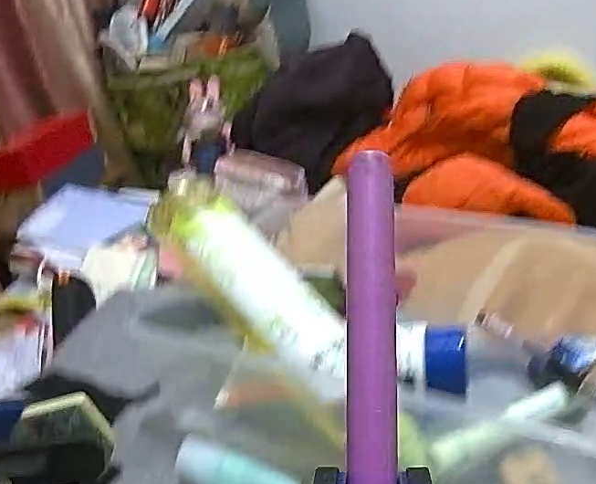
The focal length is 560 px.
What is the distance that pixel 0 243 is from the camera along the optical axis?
1.172 meters

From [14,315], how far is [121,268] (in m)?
0.295

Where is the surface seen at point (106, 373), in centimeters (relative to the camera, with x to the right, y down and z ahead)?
(-13.7, 8.7, 37.5)

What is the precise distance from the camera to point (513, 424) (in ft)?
0.580

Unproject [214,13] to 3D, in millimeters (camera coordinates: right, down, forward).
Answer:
(-312, -828, 1902)

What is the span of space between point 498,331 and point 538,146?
461 mm

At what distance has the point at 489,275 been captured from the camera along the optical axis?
12.96 inches

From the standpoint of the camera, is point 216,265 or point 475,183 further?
point 475,183

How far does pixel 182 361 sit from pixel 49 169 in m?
1.044

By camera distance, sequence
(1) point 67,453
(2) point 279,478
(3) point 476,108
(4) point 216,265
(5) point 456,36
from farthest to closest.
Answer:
(5) point 456,36 > (3) point 476,108 > (4) point 216,265 > (2) point 279,478 > (1) point 67,453

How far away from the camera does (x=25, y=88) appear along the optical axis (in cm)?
177.2

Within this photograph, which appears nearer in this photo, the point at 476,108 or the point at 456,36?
the point at 476,108

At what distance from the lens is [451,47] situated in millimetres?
1778

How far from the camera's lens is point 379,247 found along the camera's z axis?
11.0cm

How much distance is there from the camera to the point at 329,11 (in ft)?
6.343

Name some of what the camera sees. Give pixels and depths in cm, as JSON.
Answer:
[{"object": "back scratcher", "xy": [371, 326], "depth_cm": 10.5}]

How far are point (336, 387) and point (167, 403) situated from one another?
153 mm

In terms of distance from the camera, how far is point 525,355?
0.309 m
